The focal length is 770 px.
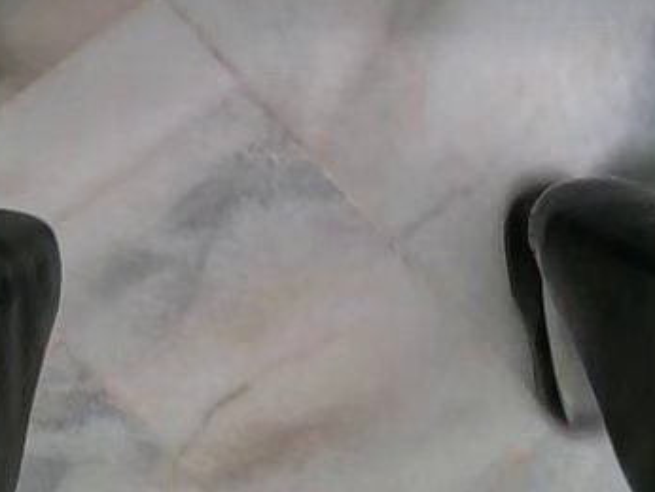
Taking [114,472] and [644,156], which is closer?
[644,156]

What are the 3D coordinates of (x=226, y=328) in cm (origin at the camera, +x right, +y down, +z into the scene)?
(-8.8, 7.0, 66.7)

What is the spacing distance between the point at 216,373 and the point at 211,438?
0.057 m

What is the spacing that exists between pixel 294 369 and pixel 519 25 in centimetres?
33.5

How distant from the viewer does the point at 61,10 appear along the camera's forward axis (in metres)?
0.655

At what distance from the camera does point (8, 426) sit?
81 millimetres

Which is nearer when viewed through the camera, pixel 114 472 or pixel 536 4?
pixel 536 4

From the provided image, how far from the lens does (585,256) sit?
0.305ft

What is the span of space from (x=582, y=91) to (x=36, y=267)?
0.584 m

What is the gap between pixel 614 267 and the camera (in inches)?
3.41

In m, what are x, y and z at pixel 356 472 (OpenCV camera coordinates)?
(0.023, 0.189, 0.668)

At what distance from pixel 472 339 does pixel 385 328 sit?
0.070 metres

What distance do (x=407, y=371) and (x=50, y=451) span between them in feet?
1.099

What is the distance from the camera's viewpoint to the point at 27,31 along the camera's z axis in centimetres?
66.2

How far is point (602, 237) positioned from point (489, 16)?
22.16 inches

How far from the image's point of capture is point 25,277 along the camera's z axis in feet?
0.278

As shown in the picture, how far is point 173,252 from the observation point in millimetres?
666

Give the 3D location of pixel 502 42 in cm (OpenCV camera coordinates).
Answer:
(13.7, -16.1, 61.5)

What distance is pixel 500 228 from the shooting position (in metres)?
0.630

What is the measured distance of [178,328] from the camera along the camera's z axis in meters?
0.673
